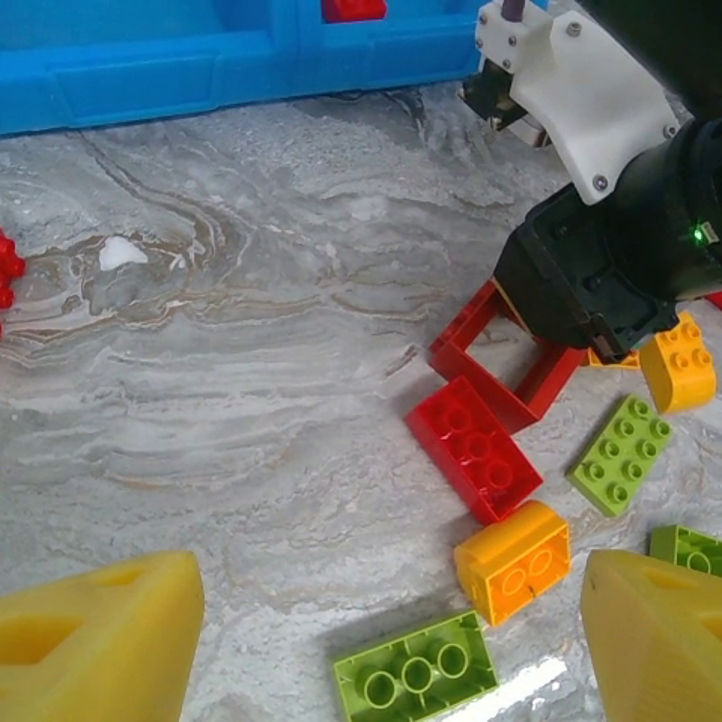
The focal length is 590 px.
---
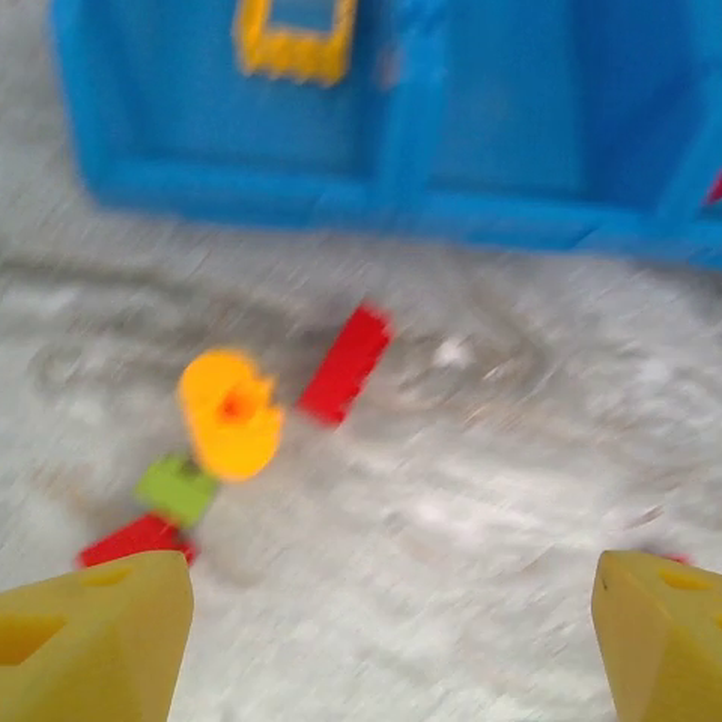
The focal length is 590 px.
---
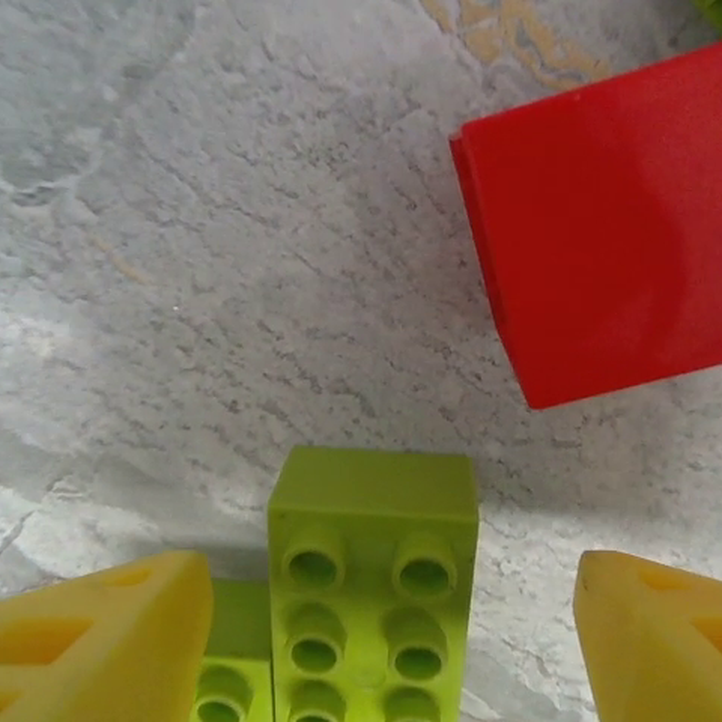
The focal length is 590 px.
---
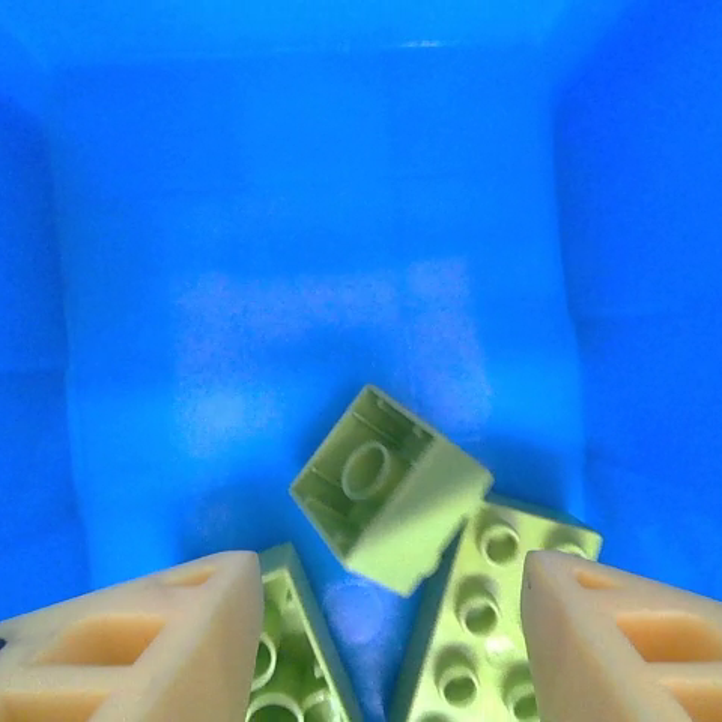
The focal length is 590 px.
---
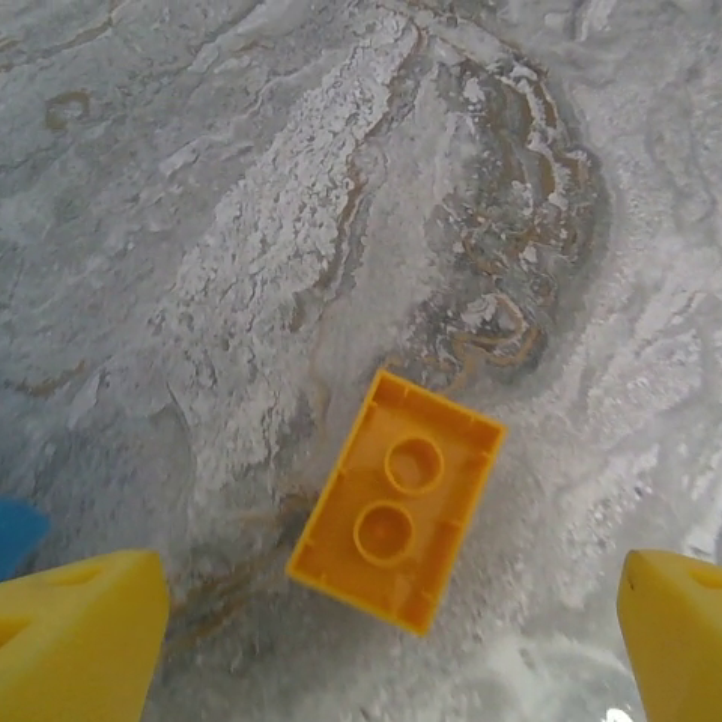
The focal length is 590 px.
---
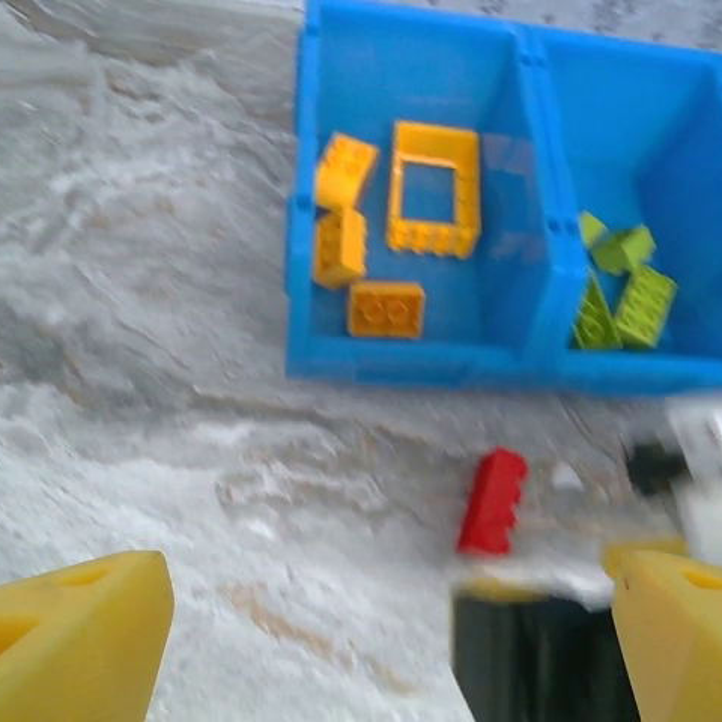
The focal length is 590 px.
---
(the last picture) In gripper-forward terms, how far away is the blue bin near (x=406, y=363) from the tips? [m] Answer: 0.246 m.
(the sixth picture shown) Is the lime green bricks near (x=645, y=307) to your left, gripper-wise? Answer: Nope.
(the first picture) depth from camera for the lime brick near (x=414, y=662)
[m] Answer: 0.238 m.
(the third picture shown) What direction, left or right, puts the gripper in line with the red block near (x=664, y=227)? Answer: Right.
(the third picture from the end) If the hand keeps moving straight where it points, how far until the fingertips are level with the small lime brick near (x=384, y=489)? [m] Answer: 0.029 m.
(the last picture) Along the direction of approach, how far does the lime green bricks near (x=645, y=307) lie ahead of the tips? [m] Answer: 0.342 m.
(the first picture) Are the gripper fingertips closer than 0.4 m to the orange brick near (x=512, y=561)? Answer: Yep.
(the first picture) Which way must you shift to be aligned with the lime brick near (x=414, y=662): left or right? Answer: Right.
